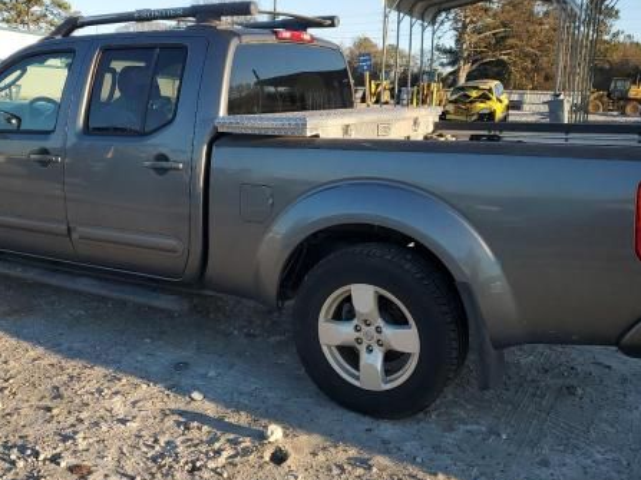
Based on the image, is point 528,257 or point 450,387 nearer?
point 528,257

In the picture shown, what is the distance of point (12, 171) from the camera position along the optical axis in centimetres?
448

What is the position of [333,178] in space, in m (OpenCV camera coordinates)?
(0.06, -0.29, 3.44)

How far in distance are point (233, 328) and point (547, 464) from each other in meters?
2.16

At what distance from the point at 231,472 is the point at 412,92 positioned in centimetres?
2487

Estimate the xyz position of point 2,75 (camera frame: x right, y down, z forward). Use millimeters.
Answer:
(-2116, -1097, 4661)

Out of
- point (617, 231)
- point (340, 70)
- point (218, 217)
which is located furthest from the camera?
point (340, 70)

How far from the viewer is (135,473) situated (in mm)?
2942

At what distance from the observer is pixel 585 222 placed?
296cm

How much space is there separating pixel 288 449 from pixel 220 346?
128cm

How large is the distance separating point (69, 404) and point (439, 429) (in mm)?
1794

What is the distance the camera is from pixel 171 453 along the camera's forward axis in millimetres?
3112

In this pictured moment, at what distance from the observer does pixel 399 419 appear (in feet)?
11.4

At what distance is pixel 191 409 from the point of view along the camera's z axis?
352 centimetres

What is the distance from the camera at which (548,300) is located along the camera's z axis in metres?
3.10

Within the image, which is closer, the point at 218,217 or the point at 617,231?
the point at 617,231

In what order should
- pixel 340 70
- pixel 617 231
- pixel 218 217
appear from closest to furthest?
pixel 617 231 → pixel 218 217 → pixel 340 70

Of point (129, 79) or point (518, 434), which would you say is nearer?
point (518, 434)

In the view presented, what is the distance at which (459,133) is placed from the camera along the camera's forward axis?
5036mm

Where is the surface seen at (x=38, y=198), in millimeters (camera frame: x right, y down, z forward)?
(-1761, -259, 4399)

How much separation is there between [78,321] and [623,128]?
11.6ft

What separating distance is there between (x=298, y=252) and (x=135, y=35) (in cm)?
170

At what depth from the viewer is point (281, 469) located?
3038 mm
